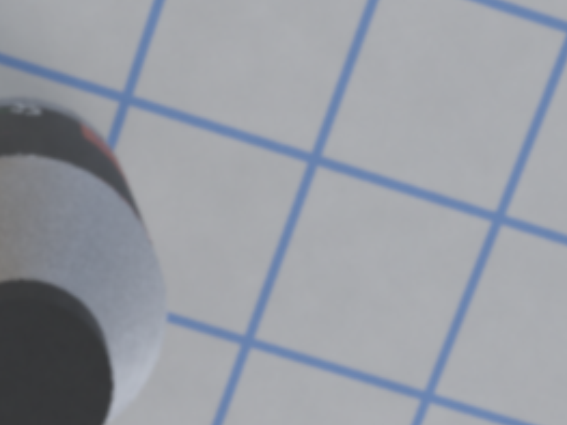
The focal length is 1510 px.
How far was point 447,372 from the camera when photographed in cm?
41.6

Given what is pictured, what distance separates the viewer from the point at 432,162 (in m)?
0.403

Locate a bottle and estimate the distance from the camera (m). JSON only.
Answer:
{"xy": [20, 285], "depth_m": 0.248}

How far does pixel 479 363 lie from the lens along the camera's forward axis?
0.417 meters

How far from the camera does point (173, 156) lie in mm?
391
